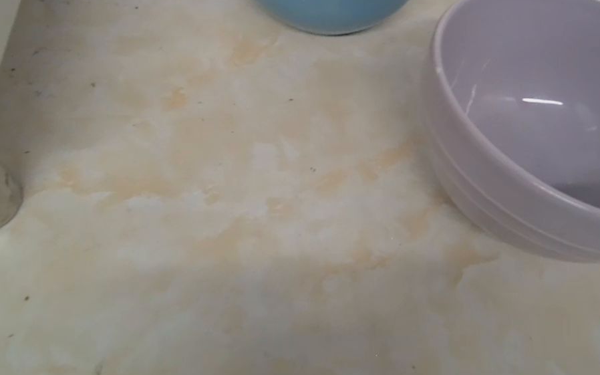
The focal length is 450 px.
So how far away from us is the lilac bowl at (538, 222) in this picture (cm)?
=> 14.0 cm
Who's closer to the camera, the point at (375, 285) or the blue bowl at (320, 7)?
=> The point at (375, 285)
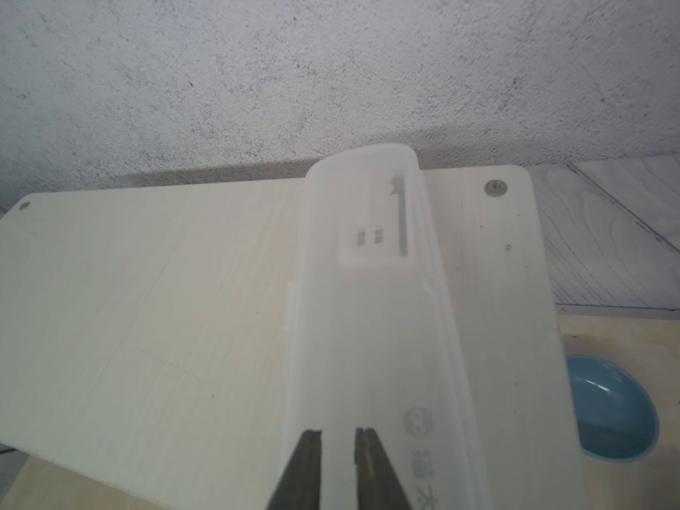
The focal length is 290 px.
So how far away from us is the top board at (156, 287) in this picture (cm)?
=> 18.9 cm
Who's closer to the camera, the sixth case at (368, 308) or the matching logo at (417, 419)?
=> The matching logo
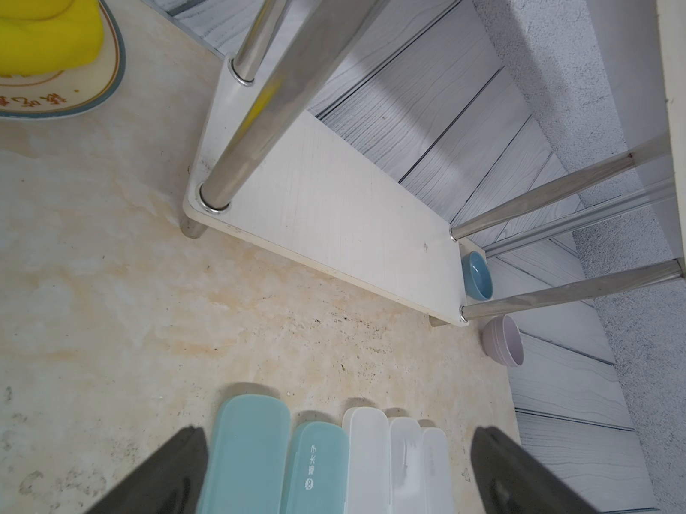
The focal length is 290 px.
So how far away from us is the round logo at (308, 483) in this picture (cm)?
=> 28.3 cm
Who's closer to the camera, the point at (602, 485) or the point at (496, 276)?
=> The point at (602, 485)
